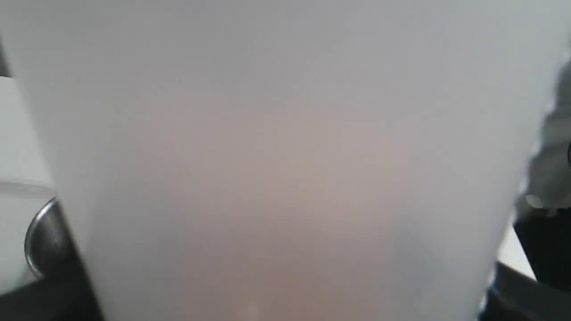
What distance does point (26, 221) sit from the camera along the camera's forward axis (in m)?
0.399

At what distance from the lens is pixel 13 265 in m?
0.366

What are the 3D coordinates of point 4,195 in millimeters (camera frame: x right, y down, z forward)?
(-292, 47, 415)

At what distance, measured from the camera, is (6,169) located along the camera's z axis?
0.439 m

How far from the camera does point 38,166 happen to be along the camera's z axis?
1.479 ft

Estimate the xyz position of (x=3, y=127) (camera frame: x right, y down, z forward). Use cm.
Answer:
(-33.9, -2.8, 48.1)

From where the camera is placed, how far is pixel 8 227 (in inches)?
15.40

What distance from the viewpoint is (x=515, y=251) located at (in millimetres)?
498

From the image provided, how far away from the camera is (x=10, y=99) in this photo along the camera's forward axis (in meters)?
0.517

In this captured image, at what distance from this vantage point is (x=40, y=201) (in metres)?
0.419

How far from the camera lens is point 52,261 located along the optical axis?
26.8 centimetres
